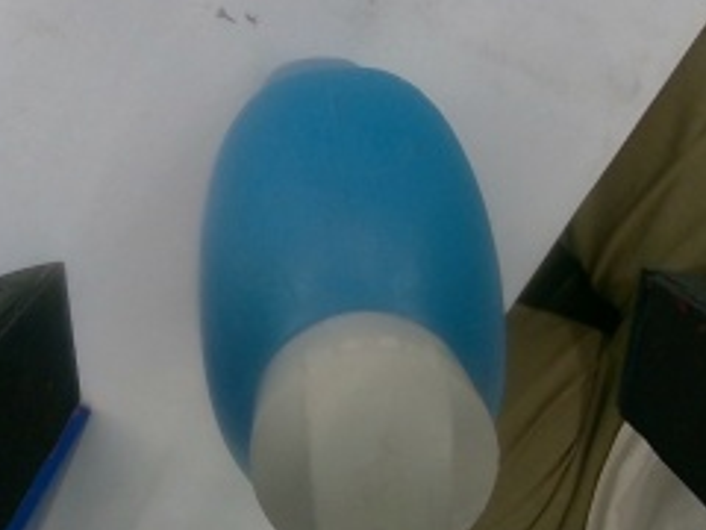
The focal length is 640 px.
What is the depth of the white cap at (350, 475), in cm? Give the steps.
Actual size: about 3.1 cm
Edges: (257, 495), (496, 446)
Apparent size = sqrt((496 - 257)^2 + (495 - 446)^2) = 244 px
Depth = focal length * actual size / apparent size = 640 * 3.1 / 244 = 8.1 cm
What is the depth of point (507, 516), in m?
0.42
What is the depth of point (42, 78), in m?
0.25
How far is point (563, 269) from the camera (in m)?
0.48
